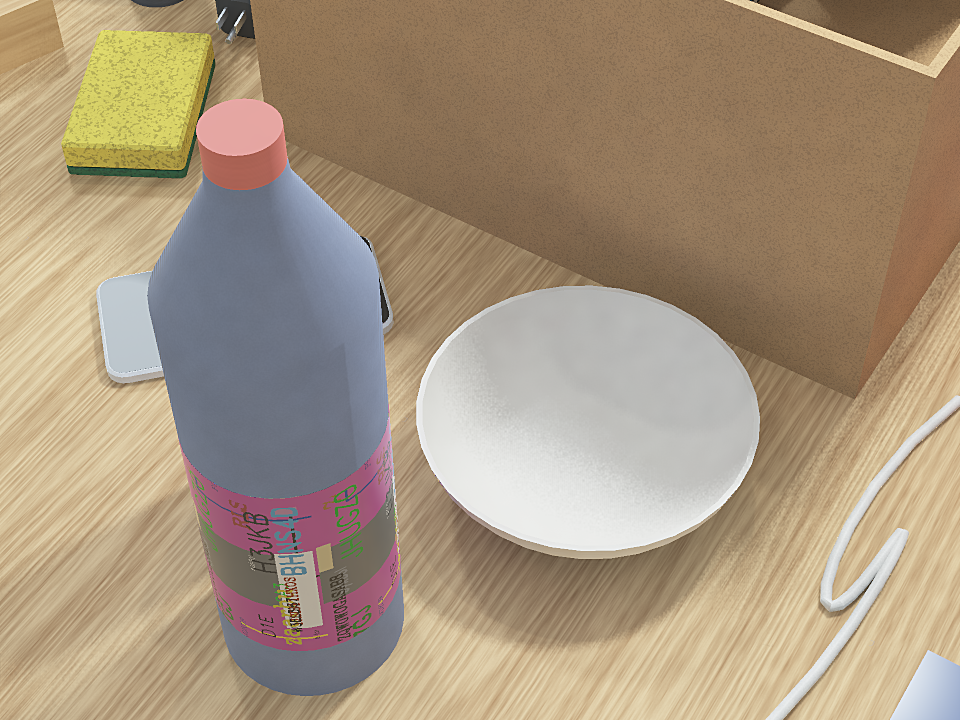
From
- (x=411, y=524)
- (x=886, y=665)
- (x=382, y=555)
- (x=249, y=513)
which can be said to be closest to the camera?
(x=249, y=513)

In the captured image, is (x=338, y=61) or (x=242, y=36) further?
(x=242, y=36)

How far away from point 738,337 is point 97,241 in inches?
14.86

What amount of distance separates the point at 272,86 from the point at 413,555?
13.01 inches

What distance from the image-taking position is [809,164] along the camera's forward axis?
0.808 m

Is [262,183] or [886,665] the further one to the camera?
[886,665]

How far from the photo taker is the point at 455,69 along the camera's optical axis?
90.8 centimetres

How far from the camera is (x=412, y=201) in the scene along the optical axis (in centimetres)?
100.3

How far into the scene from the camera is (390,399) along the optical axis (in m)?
0.901

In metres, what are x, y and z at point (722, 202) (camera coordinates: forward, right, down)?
(0.858, 0.125, -0.081)

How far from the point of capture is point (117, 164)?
1011mm

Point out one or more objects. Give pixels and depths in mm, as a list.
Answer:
- bowl [587, 421]: 885 mm
- bottle [281, 411]: 626 mm

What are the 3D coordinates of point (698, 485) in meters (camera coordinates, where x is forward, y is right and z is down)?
(0.845, 0.111, 0.064)

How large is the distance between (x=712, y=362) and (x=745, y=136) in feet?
0.406

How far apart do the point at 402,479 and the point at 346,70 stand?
0.822ft

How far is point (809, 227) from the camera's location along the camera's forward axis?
835mm

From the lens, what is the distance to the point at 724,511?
2.790 feet

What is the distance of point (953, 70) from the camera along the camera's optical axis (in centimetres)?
75.9
